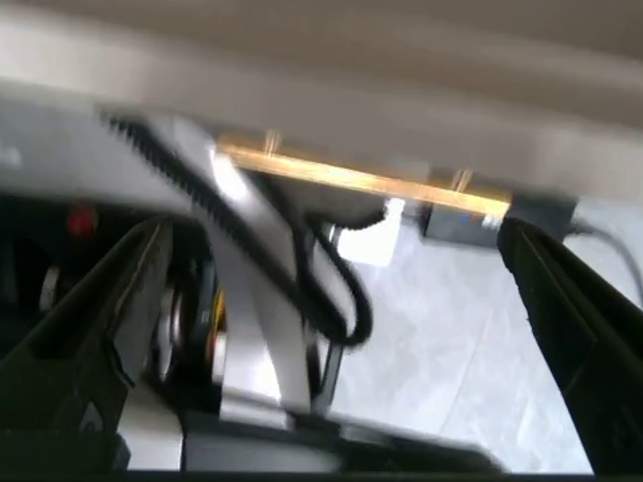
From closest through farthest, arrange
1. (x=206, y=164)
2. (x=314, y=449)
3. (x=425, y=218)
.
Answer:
(x=314, y=449)
(x=206, y=164)
(x=425, y=218)

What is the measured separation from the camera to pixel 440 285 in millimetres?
753

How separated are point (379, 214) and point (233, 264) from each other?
12.82 inches

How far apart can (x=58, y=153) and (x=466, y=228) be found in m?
0.554

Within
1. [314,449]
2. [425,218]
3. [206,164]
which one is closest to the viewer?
[314,449]

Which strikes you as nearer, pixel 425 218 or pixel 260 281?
pixel 260 281

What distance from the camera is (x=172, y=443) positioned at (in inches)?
10.86

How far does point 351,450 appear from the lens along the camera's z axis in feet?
0.916

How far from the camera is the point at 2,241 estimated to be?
449mm

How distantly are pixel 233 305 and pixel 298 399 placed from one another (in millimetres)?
151

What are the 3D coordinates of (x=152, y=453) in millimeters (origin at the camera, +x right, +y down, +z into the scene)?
(-109, 136, 274)

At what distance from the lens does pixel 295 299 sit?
462 millimetres

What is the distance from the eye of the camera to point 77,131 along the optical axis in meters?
0.403

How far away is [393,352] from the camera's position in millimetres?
818

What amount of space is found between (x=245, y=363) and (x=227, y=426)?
0.220 m

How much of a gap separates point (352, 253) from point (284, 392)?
286 mm

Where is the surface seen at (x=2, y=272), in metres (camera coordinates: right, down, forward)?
(-0.350, 0.035, 0.462)

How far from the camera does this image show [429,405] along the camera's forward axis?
33.83 inches

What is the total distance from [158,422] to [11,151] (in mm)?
316

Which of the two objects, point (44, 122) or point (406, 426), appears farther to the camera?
point (406, 426)

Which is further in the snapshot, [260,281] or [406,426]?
[406,426]

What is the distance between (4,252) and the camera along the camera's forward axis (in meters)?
0.453

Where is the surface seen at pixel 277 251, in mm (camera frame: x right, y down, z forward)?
(-45, 10, 444)
